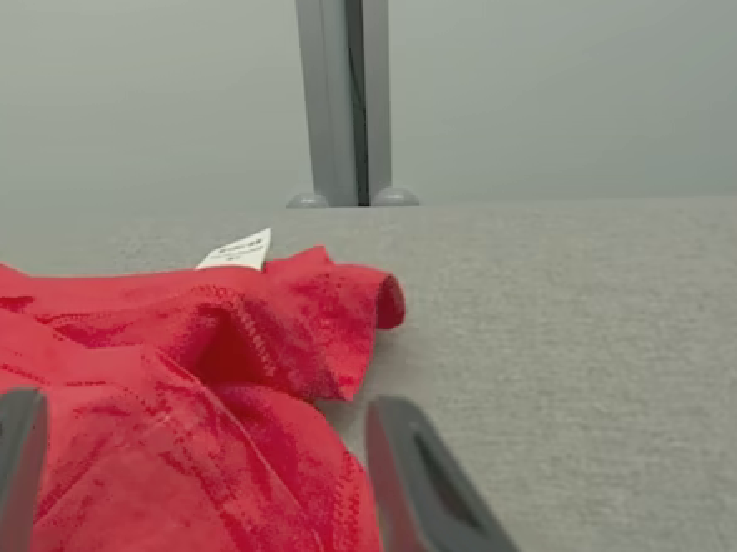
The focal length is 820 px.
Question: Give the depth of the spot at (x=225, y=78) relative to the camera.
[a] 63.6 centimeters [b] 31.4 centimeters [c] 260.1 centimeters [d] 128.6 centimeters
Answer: a

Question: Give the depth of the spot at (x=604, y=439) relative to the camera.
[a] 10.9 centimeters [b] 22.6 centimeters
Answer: b

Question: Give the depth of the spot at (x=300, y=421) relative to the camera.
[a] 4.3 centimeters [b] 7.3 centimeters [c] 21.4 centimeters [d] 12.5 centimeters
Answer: c

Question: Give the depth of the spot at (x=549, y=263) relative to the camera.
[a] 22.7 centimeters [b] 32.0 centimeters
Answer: b

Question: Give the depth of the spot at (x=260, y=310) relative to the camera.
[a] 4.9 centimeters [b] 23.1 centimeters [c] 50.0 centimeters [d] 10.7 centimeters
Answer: b

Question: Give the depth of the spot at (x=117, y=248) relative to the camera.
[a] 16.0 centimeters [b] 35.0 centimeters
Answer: b

